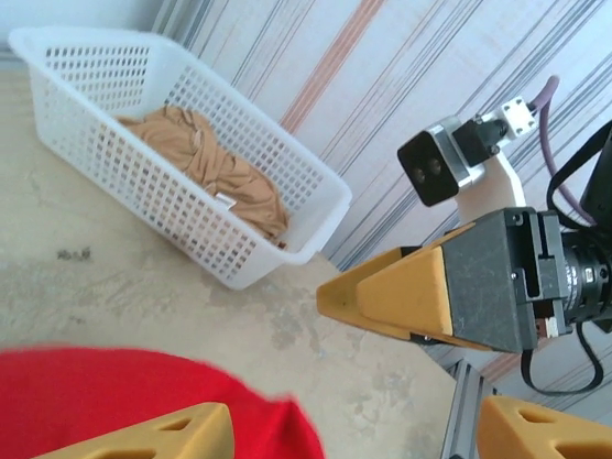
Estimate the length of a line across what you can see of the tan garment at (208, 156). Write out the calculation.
Physical span ≈ 23.0 cm
Edge pixels: (153, 112), (288, 221)
Apparent span = sqrt((288 - 153)^2 + (221 - 112)^2) = 174 px
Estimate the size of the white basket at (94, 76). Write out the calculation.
Physical span ≈ 34.7 cm
Edge pixels: (27, 28), (314, 252)
Apparent span = sqrt((314 - 27)^2 + (252 - 28)^2) = 364 px
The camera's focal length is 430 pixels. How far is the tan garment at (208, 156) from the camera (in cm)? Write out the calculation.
Distance from the camera = focal length * physical span / apparent span = 430 * 23.0 / 174 = 56.8 cm
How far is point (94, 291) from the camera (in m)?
0.38
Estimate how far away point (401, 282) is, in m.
0.17
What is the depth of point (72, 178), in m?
0.45
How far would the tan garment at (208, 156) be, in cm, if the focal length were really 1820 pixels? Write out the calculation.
Distance from the camera = focal length * physical span / apparent span = 1820 * 23.0 / 174 = 240.6 cm
